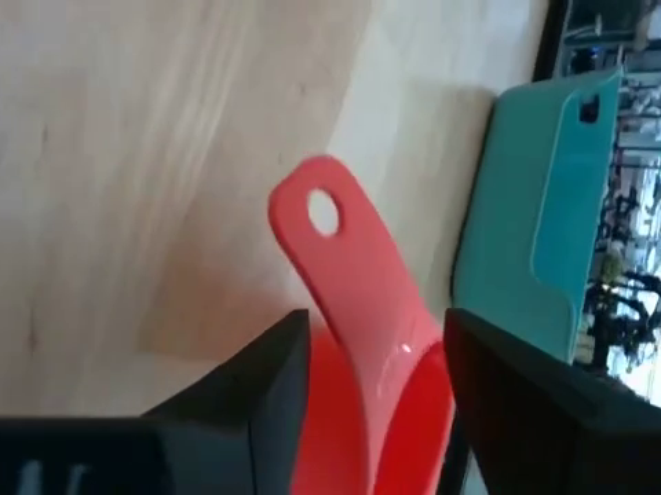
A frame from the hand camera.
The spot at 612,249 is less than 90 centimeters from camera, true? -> No
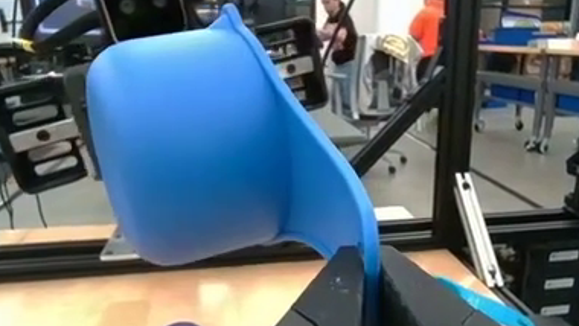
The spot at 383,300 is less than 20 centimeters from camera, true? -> Yes
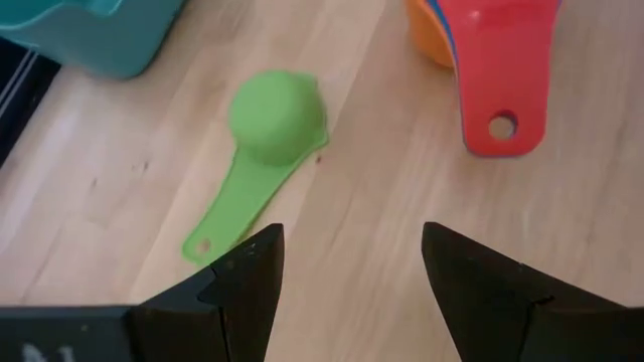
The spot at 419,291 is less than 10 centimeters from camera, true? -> No
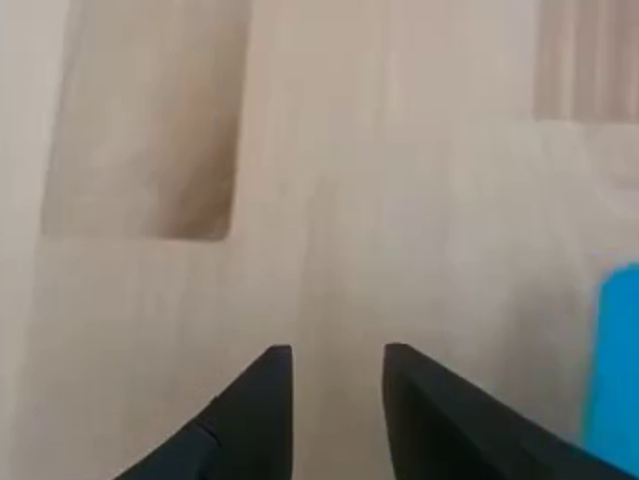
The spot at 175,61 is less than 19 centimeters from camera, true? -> Yes
